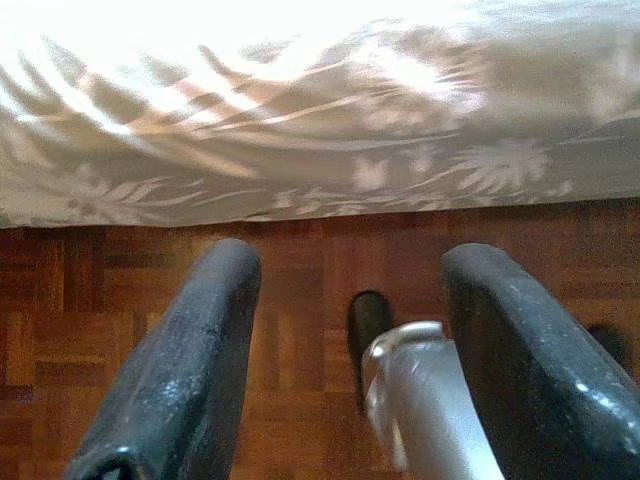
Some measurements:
Please determine how far apart the spot at (x=548, y=167) and the spot at (x=329, y=293) are. Report lengths in m.
0.404

Please tell me the depth of the spot at (x=400, y=134) as seen from the camera. Report lengths in m.
0.284

From this vantage point, how far off is the spot at (x=574, y=360)? Report lengths in m.
0.059

Distance of the spot at (x=499, y=190) from the lens? Report lengths in m.
0.389

What's the distance to the spot at (x=548, y=167) from the camera position? Report lengths in m.
0.345

The spot at (x=329, y=293) is how far from the camera? Report lengths in m.
0.672

